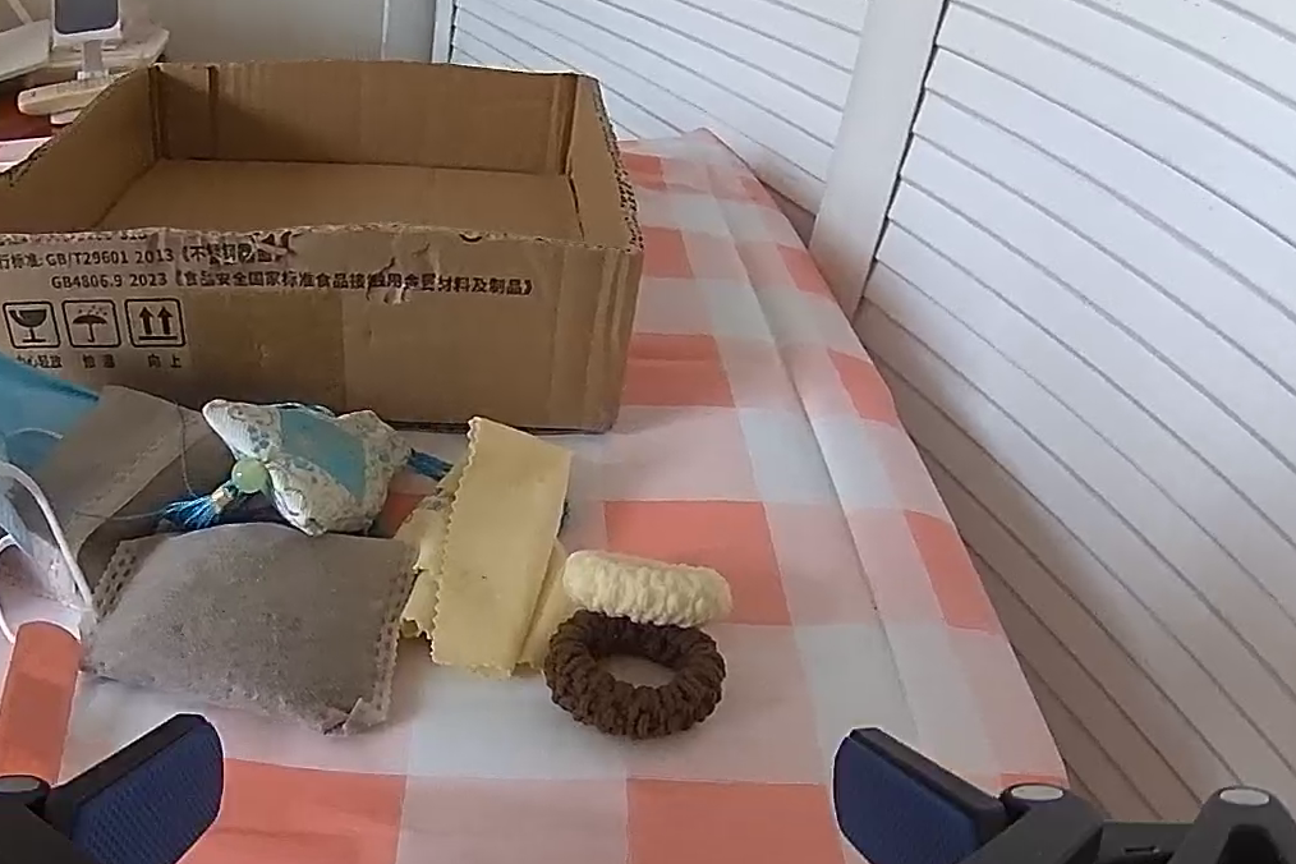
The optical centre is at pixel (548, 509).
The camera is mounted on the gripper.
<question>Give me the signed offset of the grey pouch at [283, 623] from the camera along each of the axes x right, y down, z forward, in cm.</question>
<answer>[-6.7, 3.0, 24.9]</answer>
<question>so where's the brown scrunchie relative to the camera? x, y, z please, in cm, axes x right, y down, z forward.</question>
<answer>[1.4, 4.6, 24.4]</answer>
